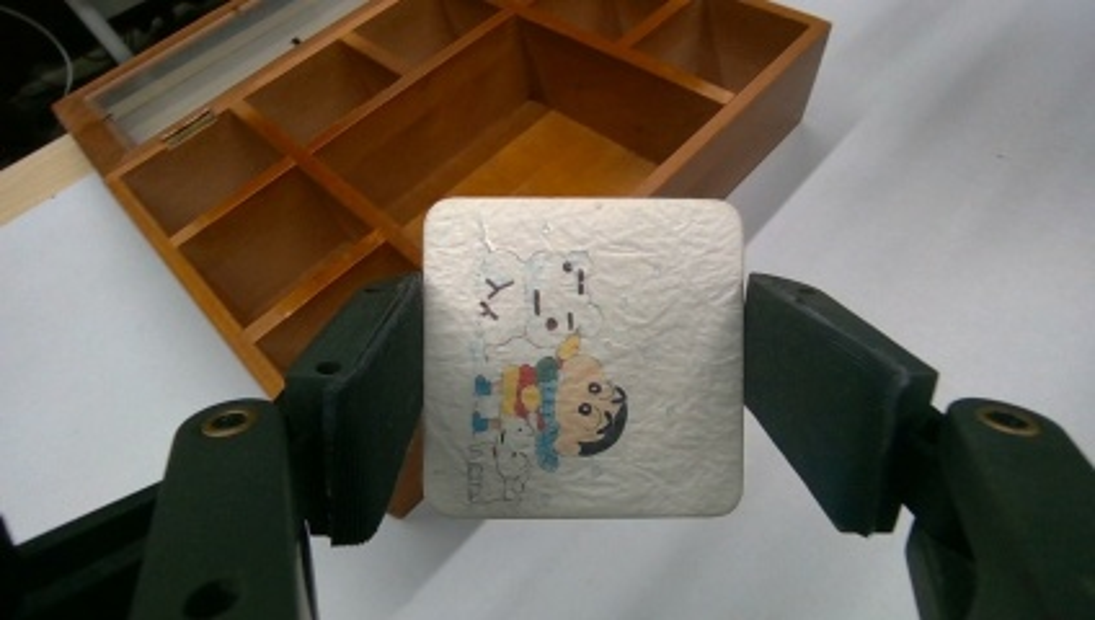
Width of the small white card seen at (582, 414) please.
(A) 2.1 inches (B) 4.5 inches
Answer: (A) 2.1 inches
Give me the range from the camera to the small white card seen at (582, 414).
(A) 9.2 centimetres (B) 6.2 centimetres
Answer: (A) 9.2 centimetres
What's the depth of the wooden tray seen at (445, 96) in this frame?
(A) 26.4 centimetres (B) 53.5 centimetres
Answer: (A) 26.4 centimetres
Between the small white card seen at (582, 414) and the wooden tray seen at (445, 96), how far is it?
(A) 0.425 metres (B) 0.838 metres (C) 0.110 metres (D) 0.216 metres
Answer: (D) 0.216 metres
